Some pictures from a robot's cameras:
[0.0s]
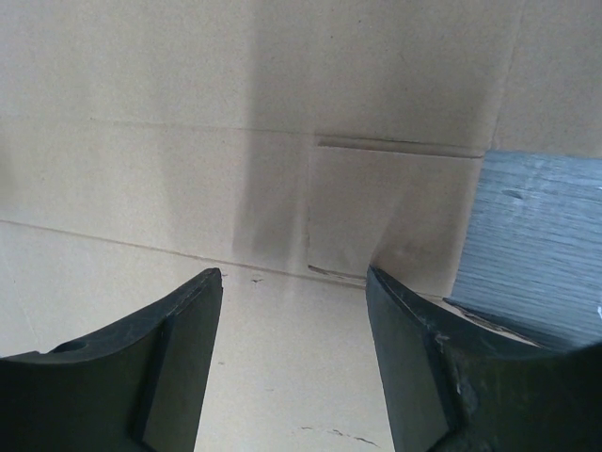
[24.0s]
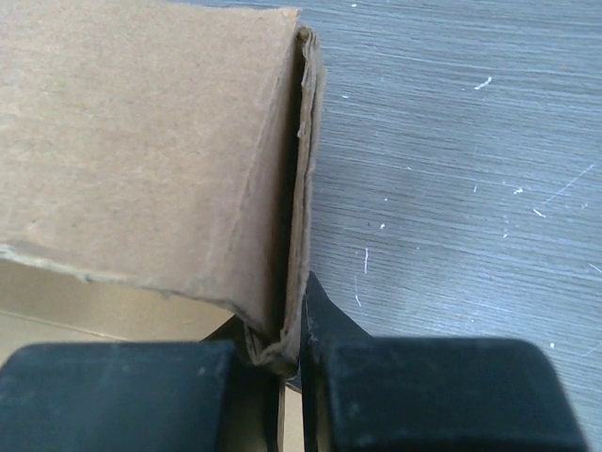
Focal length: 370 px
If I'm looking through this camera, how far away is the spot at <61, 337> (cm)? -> 24.5 centimeters
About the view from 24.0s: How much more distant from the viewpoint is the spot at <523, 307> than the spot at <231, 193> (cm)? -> 16.3 centimeters
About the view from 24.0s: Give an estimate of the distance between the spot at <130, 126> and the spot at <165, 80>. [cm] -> 1.2 centimeters
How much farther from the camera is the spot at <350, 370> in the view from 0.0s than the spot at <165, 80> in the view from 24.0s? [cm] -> 10.4 centimeters
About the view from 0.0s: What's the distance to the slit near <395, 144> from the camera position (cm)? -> 12.7 centimeters
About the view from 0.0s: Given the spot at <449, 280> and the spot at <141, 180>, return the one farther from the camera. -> the spot at <141, 180>
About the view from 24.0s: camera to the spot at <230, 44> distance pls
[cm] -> 7.5 centimeters
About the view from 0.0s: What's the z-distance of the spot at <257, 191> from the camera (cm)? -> 15.2 centimeters
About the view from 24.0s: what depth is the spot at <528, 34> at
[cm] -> 23.4 centimeters
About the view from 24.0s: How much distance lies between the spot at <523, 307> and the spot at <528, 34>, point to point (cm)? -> 17.3 centimeters
